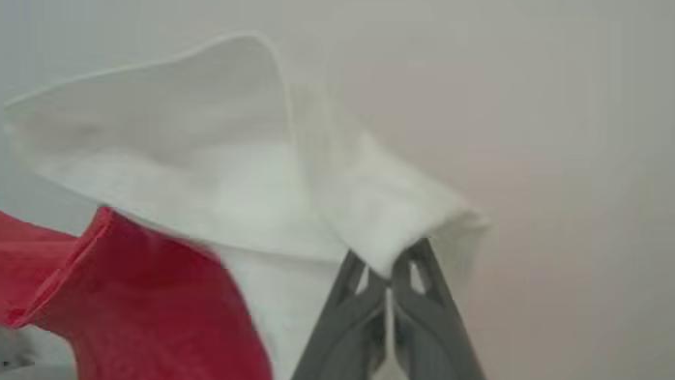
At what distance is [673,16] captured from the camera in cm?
23.8

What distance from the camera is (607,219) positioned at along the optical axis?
10.79 inches

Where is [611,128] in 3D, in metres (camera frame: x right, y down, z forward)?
(0.159, -0.036, 0.255)

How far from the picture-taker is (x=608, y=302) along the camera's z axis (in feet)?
0.95

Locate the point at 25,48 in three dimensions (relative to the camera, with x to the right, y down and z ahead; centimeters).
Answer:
(-36.5, -16.7, 59.8)

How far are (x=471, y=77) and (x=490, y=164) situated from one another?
6.0 centimetres

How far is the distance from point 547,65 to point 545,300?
0.16 m

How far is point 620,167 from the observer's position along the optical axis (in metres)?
0.26

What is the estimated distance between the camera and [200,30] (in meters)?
0.42

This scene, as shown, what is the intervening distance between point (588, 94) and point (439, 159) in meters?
0.11

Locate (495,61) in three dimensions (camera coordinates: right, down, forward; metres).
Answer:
(0.098, -0.081, 0.284)

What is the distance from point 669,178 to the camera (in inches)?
9.63

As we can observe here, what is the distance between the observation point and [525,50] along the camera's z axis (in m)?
0.27

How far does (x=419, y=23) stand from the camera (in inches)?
12.05

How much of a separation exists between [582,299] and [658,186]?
9.4 cm

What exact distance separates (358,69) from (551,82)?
0.14 m

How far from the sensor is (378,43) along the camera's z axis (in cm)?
32.9
